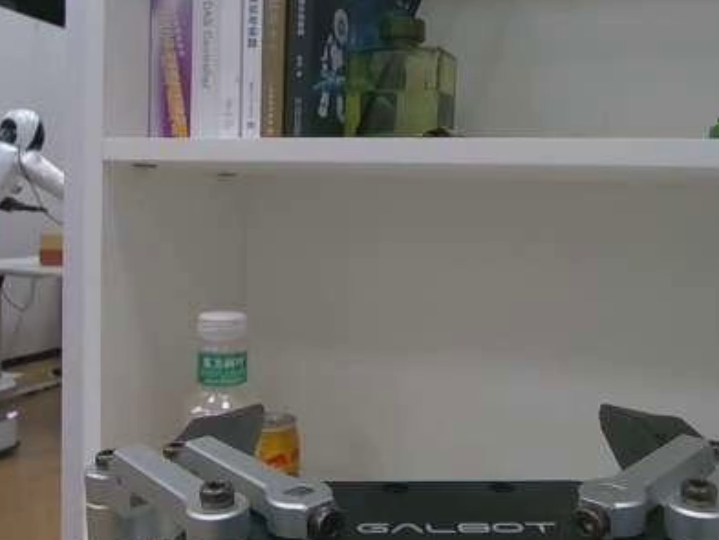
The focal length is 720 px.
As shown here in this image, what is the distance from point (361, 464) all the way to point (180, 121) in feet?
1.349

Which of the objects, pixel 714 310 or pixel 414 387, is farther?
pixel 414 387

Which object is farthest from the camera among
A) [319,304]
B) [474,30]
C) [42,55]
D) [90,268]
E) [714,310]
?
[42,55]

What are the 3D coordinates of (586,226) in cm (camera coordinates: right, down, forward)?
(22.4, -4.4, 70.1)

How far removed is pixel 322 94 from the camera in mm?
609

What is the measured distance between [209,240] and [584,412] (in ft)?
1.379

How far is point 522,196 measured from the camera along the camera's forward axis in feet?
2.362

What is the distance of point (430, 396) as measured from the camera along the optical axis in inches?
30.22

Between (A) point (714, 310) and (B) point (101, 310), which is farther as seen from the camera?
(A) point (714, 310)

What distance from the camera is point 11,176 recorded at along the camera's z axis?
308.3cm

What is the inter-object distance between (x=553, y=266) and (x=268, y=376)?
34.4 cm

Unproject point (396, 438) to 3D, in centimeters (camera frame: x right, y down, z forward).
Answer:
(4.0, 18.2, 78.4)

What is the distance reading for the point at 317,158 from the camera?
21.05 inches

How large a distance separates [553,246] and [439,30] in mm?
252

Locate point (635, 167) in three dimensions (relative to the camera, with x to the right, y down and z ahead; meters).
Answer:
(0.184, -0.068, 0.469)

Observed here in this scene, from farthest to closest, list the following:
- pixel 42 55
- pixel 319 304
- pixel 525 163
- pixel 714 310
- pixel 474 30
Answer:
pixel 42 55, pixel 319 304, pixel 474 30, pixel 714 310, pixel 525 163

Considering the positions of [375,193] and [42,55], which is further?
[42,55]

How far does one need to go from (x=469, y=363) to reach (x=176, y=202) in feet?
1.104

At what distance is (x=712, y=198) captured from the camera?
0.659 m

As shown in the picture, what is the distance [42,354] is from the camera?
15.846 feet

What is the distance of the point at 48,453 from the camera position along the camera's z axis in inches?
119.98

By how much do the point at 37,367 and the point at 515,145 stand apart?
462.6 centimetres

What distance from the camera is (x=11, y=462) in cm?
296.6
